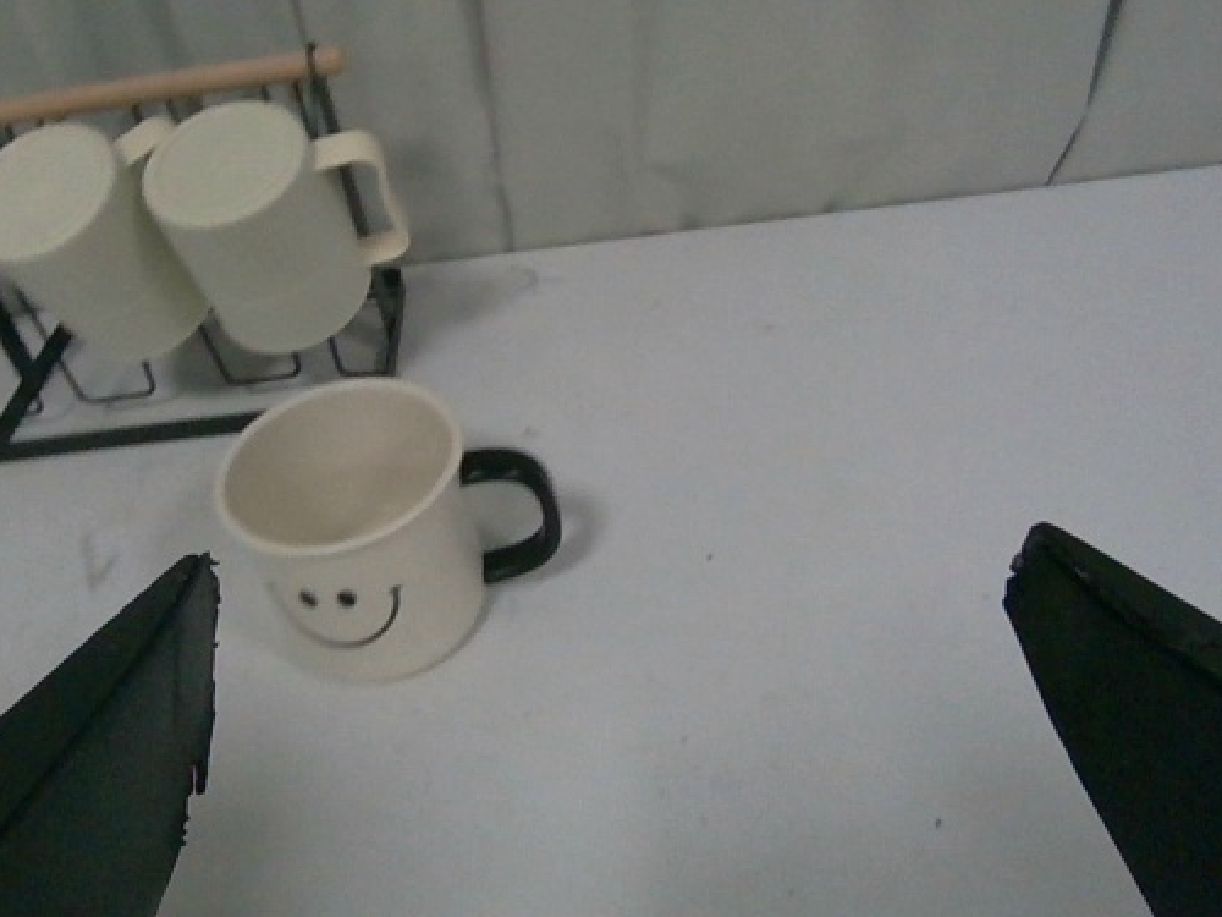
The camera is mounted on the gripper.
A grasp on the cup located at (338,487) requires a jaw opening of about 0.103 metres.
